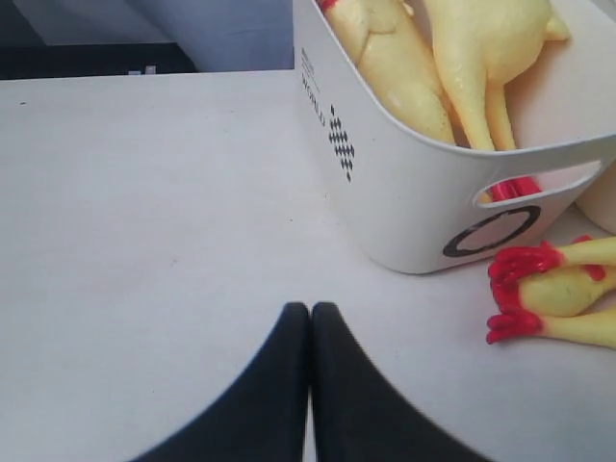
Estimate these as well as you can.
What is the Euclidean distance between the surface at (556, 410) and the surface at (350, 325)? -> roughly 5.4 in
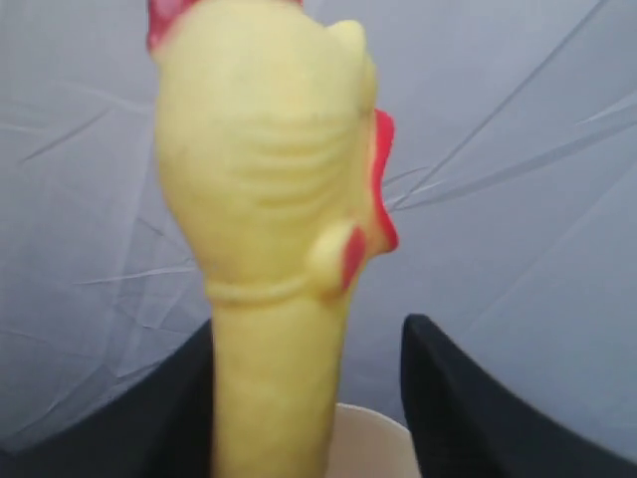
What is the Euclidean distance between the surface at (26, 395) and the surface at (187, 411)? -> roughly 17.1 in
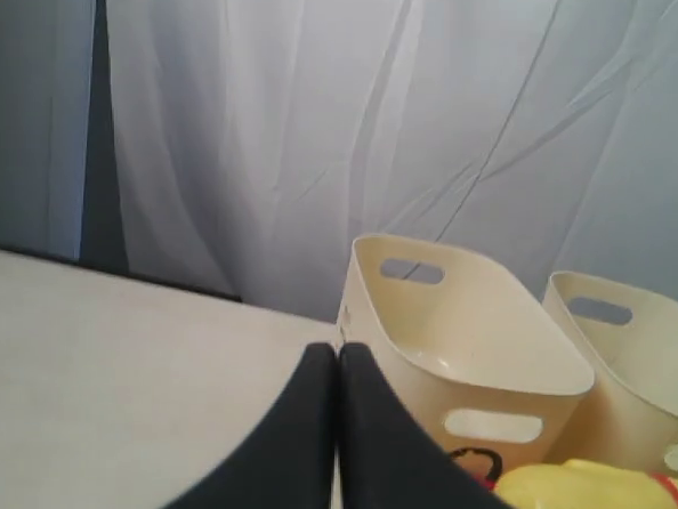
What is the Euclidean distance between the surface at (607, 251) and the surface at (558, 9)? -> roughly 13.0 in
